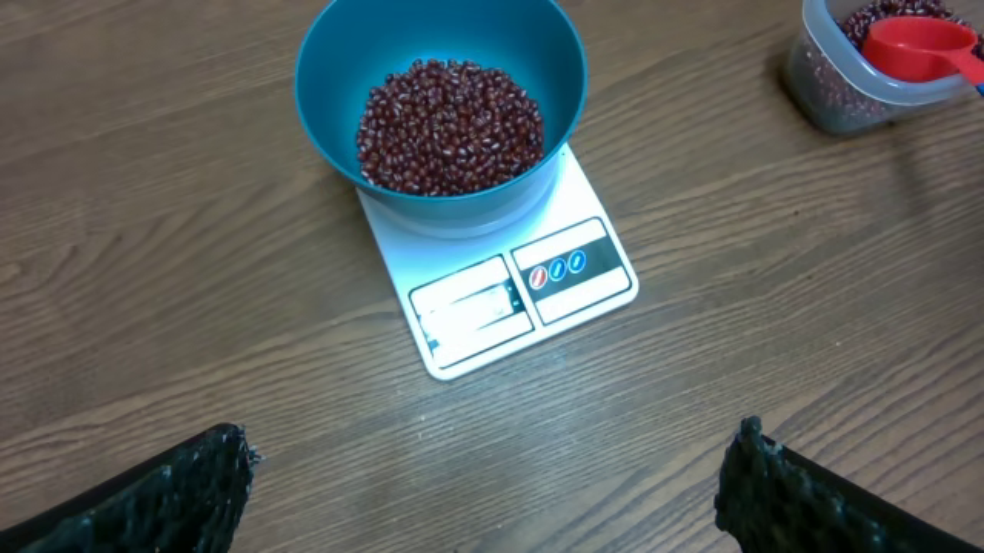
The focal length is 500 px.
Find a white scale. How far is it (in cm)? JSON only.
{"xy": [503, 286], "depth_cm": 32.9}
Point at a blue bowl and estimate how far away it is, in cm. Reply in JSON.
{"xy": [371, 36], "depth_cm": 32.5}
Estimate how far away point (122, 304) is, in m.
0.340
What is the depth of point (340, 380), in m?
0.327
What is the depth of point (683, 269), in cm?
35.6
